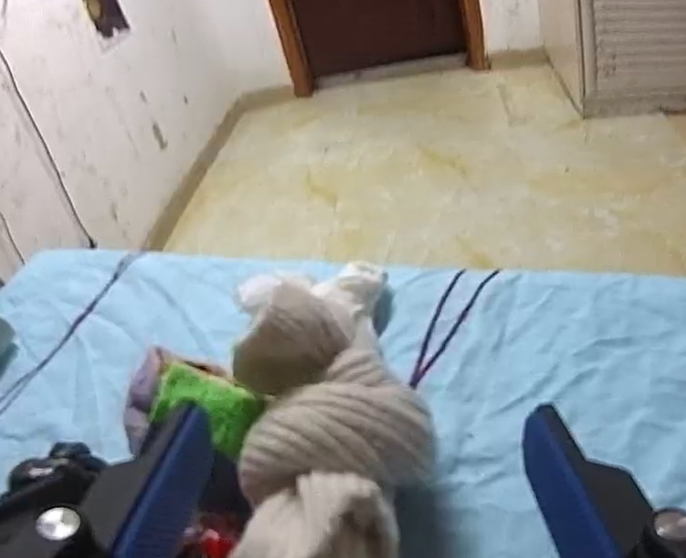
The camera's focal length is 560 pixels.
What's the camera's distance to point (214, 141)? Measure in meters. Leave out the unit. 2.288
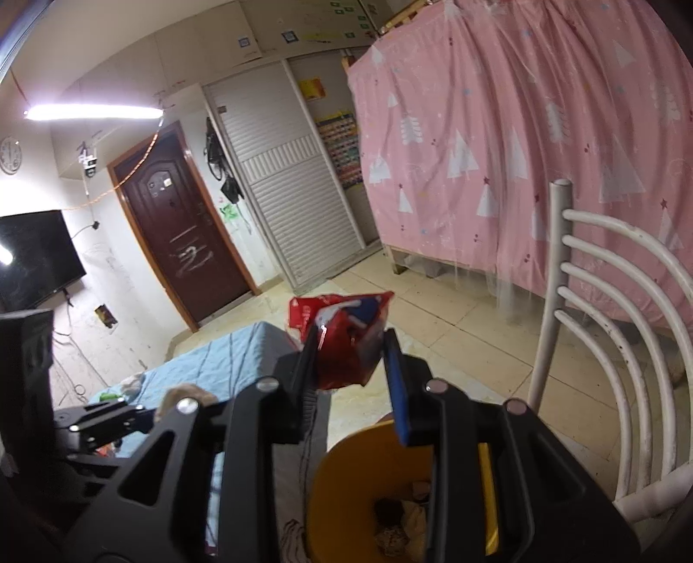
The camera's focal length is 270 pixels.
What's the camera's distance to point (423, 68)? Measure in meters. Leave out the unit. 0.984
